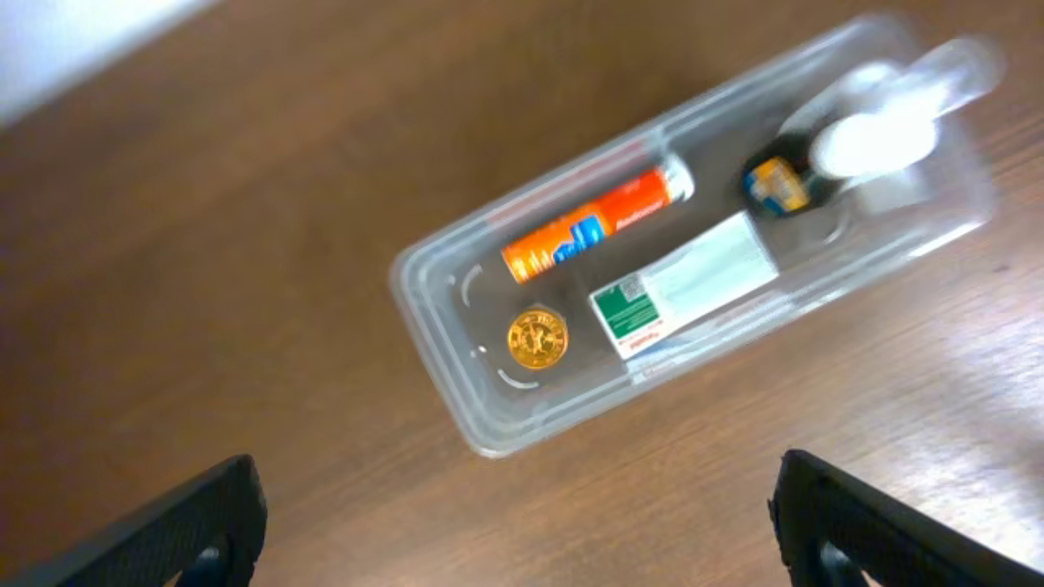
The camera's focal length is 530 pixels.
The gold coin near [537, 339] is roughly 40mm across.
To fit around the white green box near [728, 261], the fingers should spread 48mm.
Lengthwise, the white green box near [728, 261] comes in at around 125mm.
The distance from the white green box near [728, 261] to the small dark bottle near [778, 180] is 62mm.
